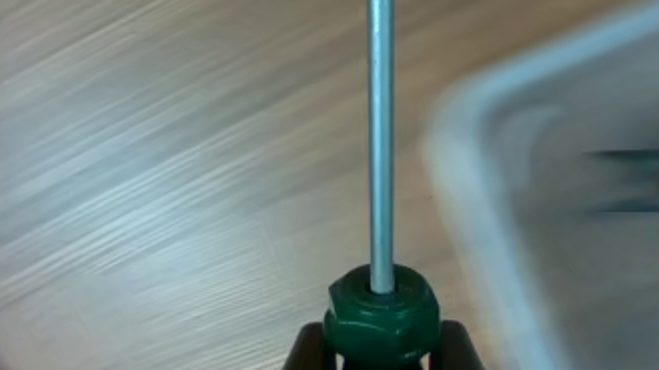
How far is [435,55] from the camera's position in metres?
0.277

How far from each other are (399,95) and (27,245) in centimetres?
18.5

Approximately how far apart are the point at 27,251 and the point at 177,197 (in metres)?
0.076

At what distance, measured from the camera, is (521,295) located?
28.0cm

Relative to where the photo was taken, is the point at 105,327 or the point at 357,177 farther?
the point at 105,327

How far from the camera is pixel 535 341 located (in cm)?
28.1

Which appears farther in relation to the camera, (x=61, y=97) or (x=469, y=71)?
(x=61, y=97)

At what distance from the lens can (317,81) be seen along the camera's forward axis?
287mm

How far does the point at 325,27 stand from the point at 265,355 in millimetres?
149

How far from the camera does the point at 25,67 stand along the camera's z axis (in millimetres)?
309

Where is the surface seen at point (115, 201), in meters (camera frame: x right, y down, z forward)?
(-0.096, 0.006, 0.307)

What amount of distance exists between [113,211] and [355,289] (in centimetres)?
24.5

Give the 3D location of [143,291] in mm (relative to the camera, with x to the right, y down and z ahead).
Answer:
(-83, 47, 309)

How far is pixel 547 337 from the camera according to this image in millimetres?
280

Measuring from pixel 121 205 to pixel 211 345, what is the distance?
7.5cm

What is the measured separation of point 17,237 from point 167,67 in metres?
0.106

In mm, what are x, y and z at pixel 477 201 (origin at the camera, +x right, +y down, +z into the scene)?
(65, 7, 279)

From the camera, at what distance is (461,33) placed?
27.4 cm

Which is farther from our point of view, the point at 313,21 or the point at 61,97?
the point at 61,97

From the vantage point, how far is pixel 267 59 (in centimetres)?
28.9

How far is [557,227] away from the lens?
0.898ft
